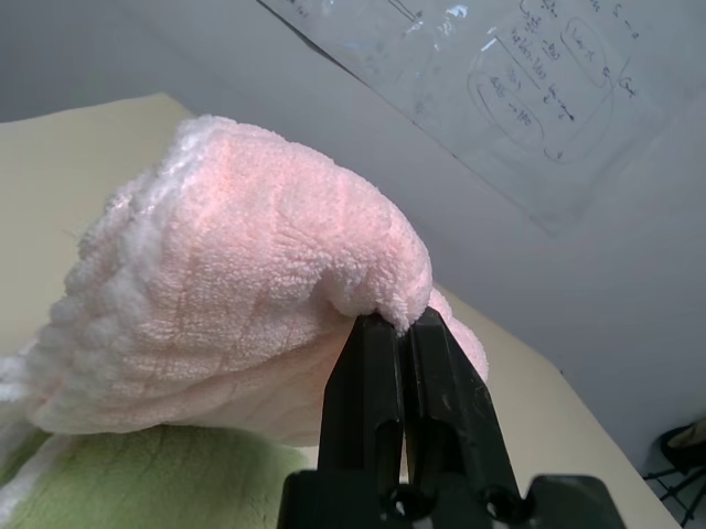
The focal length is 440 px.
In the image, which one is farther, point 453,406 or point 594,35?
point 594,35

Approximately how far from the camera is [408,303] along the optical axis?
104mm

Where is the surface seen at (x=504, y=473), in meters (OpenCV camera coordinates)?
(0.024, 0.032, 0.068)

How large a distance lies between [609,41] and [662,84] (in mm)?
192

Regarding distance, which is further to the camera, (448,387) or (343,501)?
(448,387)

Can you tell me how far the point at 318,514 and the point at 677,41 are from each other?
4.627 ft

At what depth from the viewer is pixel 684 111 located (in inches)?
44.74

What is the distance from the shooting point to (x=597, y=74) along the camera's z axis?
3.541 ft

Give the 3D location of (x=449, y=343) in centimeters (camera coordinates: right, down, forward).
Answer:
(2.1, 1.6, 9.6)

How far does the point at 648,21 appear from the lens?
1034 millimetres

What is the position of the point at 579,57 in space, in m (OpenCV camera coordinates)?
(0.557, -0.523, 1.059)

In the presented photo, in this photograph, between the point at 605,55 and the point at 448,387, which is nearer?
the point at 448,387

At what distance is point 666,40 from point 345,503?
1.39 meters

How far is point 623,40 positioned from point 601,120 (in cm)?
18.8

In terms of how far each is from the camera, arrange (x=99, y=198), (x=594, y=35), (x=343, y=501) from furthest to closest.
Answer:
(x=594, y=35) > (x=99, y=198) > (x=343, y=501)

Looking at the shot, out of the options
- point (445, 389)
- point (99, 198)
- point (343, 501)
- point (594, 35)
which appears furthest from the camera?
point (594, 35)

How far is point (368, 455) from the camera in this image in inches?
2.78

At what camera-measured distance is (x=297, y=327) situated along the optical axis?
0.11 m

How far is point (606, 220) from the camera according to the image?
1.28 meters

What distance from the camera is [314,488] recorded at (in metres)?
0.06

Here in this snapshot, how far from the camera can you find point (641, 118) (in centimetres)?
113.7

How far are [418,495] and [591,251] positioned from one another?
1458mm

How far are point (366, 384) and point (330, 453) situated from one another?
0.01 m
